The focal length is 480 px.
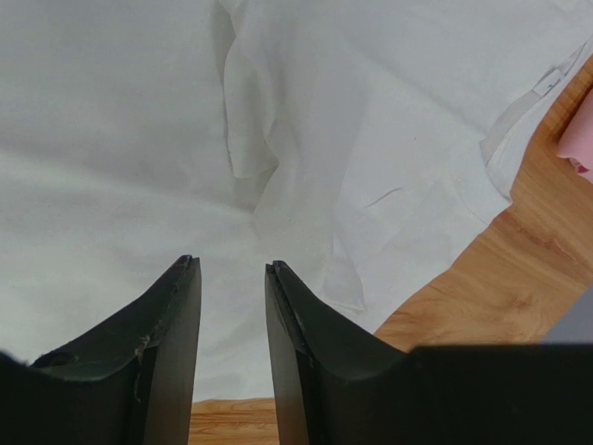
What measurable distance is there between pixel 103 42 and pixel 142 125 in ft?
0.10

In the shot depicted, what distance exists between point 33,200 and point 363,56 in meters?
0.14

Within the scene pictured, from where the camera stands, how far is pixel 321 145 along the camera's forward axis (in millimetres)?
217

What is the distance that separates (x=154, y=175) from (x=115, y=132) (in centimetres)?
2.4

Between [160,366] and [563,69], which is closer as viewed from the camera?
[160,366]

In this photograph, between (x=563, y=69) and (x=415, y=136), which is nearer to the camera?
(x=415, y=136)

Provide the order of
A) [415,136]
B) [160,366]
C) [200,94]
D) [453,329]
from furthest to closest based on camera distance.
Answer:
[453,329]
[415,136]
[200,94]
[160,366]

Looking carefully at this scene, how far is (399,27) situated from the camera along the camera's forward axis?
0.665 feet

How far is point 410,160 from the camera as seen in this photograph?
255 millimetres

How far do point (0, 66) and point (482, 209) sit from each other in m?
0.28

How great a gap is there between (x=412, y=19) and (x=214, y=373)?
203 millimetres

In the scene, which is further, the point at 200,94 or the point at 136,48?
the point at 200,94

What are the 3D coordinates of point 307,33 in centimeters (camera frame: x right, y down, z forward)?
(0.4, -7.1, 18.0)

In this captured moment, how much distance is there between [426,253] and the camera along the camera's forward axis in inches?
12.31

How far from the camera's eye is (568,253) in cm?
43.8

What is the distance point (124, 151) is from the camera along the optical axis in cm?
16.5

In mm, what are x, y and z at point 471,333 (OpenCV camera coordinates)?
(144, 92, 426)

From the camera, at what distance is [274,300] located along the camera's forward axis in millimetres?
111

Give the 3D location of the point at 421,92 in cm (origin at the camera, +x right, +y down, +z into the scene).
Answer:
(5.7, -6.1, 23.2)

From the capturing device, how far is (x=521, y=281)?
0.42 m

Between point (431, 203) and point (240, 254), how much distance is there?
0.12 metres

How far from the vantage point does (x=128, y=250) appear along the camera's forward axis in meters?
0.19

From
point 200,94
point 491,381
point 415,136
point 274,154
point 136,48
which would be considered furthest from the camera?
point 415,136
